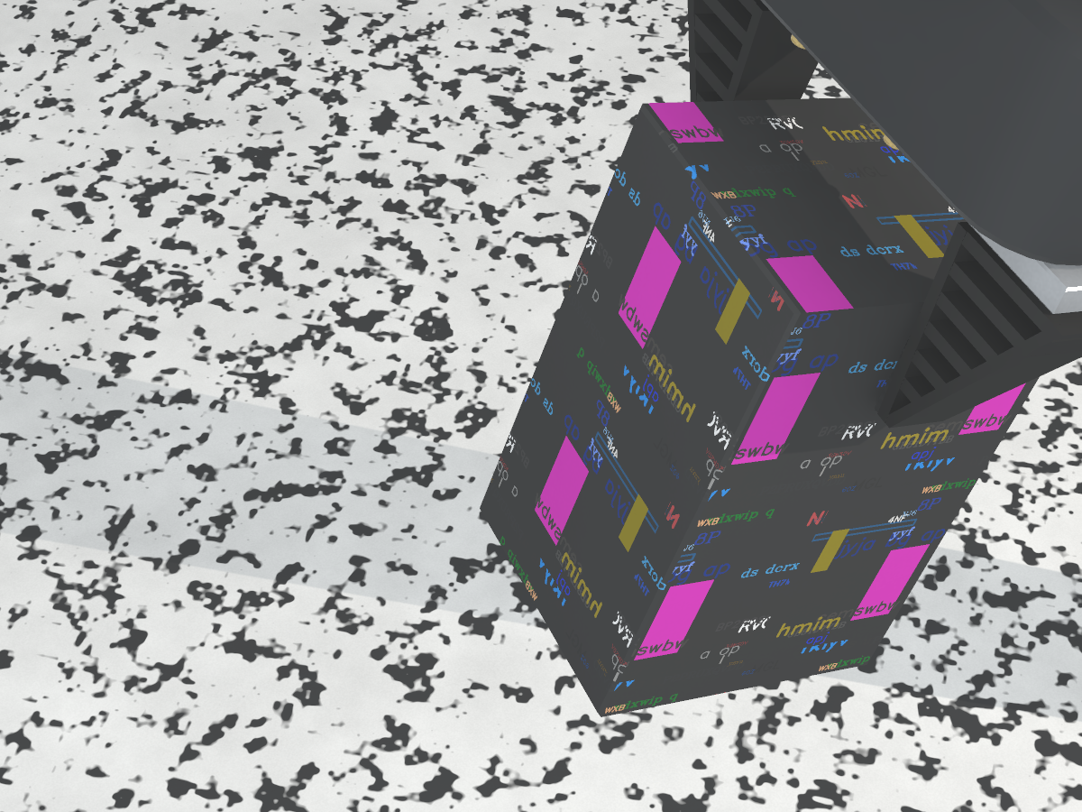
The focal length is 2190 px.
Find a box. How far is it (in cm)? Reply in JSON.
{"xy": [737, 409], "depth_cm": 42.1}
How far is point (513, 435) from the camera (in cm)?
49.6
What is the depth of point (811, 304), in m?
0.406
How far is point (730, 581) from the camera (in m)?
0.460
